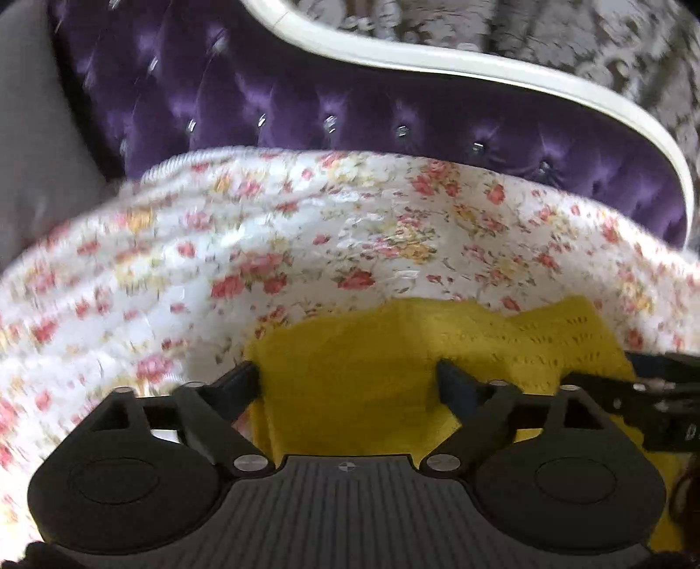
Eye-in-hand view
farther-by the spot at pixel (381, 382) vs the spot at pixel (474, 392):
1.6 in
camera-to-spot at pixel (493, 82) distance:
12.5 in
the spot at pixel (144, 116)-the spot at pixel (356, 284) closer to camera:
The spot at pixel (356, 284)
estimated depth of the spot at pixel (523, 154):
13.3 in
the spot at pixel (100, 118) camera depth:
11.9 in
